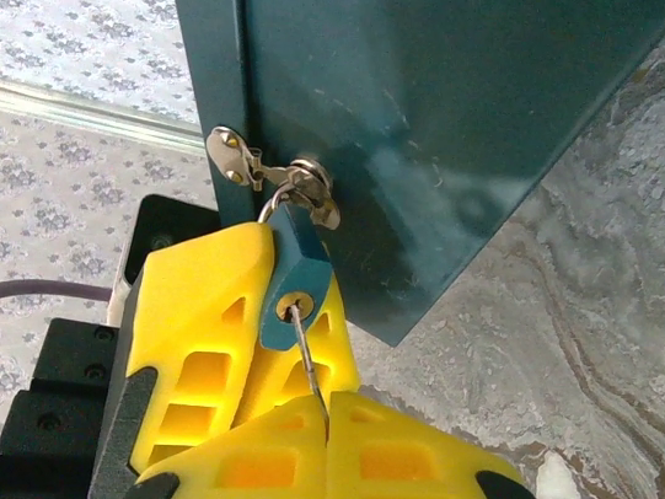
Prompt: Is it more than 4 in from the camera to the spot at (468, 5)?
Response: No.

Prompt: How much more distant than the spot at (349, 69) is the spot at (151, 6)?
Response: It's 18.6 in deeper.

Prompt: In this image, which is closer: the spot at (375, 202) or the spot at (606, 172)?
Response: The spot at (375, 202).

